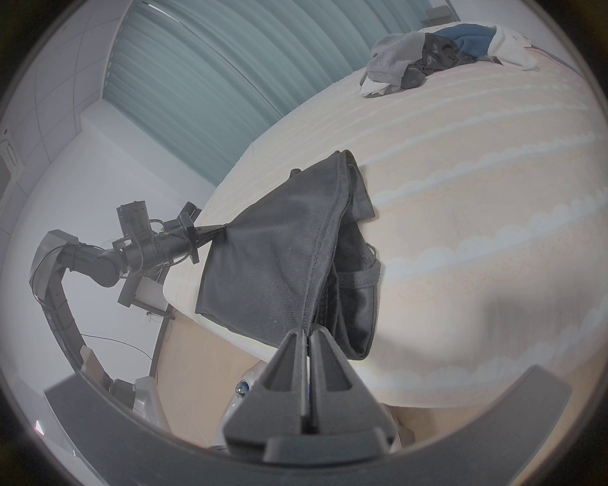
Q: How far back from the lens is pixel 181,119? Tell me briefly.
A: Close to 138.3cm.
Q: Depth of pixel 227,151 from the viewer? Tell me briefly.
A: Roughly 179.1cm.
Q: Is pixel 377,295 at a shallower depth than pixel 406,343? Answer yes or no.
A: No.
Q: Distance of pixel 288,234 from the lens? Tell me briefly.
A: Around 17.0cm.
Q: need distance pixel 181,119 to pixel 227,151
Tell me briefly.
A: It comes to 74.2cm.
